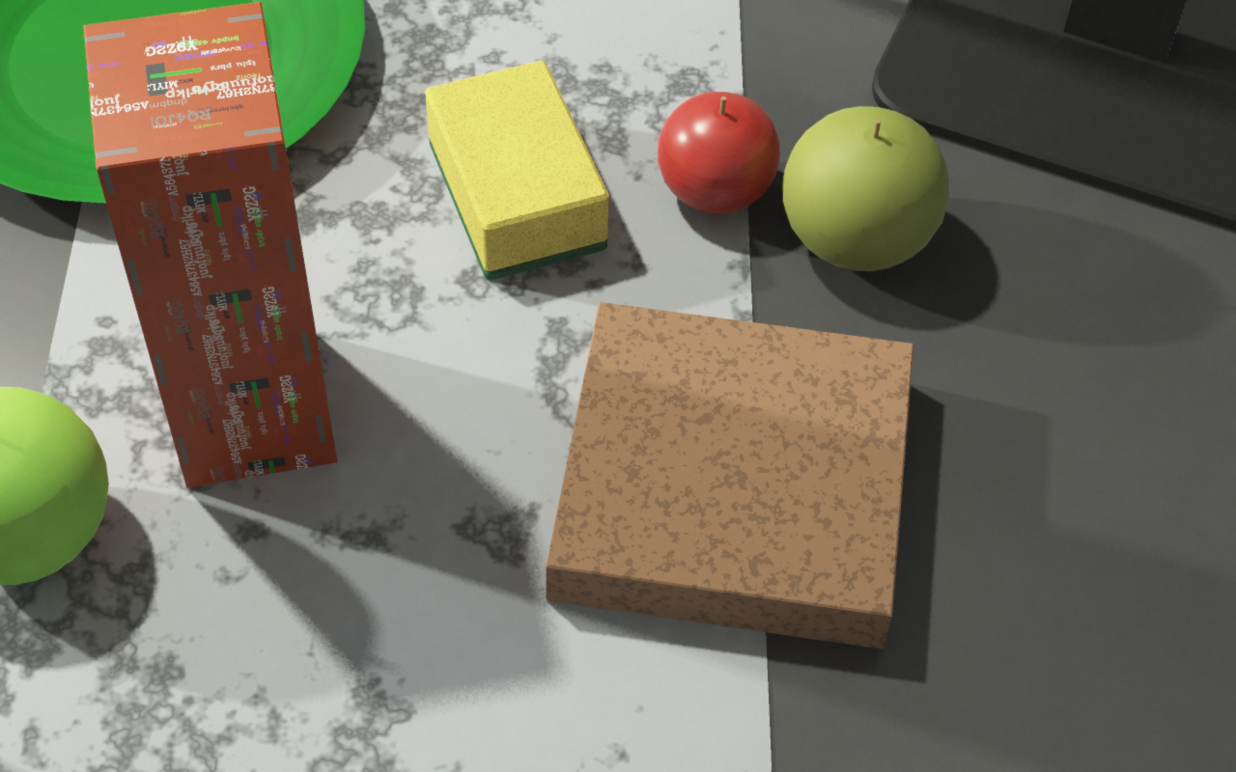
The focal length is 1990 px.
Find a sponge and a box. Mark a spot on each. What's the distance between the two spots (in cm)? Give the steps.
Sponge: pixel (517, 170), depth ≈ 94.7 cm
Box: pixel (210, 237), depth ≈ 75.6 cm
Gap in the image plane ≈ 11.6 cm
Depth gap = 94.7 - 75.6 = 19.1 cm
Total distance = √(gap in the image plane² + depth gap²) = √(11.6² + 19.1²) = 22.3 cm
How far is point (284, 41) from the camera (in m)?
1.041
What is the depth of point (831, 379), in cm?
89.2
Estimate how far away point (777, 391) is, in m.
0.888
